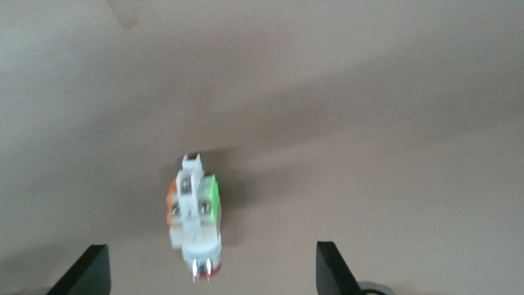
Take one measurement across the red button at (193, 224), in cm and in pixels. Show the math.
Real size ≈ 8.3 cm
Edges: (192, 158), (195, 280)
Apparent size = sqrt((195 - 192)^2 + (280 - 158)^2) = 122 px
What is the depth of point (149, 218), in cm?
25.5
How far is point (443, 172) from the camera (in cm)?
24.0
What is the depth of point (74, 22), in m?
0.20
